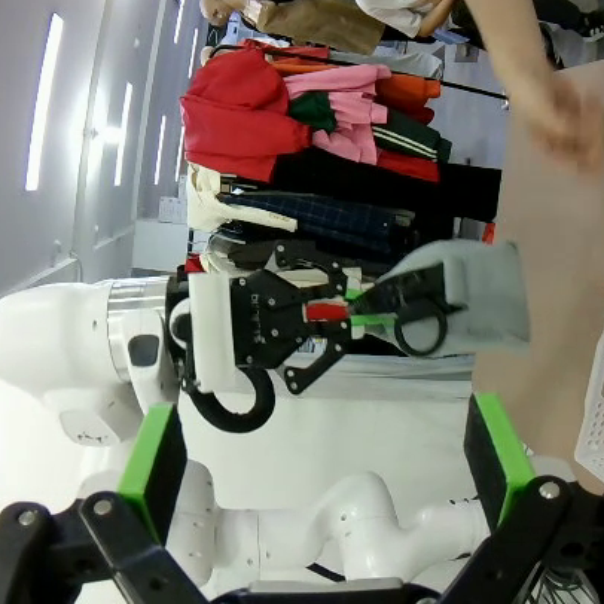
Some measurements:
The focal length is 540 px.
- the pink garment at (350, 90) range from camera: 1791 mm
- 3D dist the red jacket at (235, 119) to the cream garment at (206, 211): 372 mm
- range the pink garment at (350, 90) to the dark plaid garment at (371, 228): 490 mm
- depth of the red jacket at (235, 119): 1778 mm
